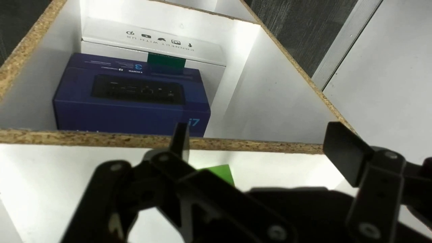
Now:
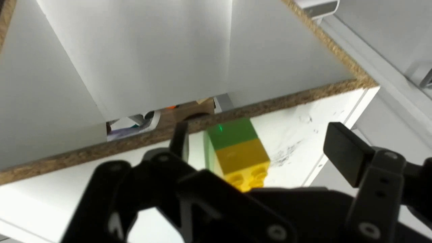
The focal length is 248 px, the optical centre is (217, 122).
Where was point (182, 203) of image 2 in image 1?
on the gripper
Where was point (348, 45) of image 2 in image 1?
hidden
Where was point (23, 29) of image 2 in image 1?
out of view
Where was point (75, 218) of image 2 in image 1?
on the gripper
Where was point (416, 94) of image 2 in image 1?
out of view
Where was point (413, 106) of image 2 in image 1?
out of view
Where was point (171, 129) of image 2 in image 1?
moved
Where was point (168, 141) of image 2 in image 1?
moved
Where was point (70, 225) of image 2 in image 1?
on the gripper
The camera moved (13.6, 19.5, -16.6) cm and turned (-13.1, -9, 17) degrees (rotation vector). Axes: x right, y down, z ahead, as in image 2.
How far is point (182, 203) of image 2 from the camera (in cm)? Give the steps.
In image 1: it moves with the camera, so can't triangulate
Depth ~ 9.5 cm
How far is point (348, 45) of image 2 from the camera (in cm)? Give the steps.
In image 1: hidden, so can't triangulate
Depth ~ 130.3 cm
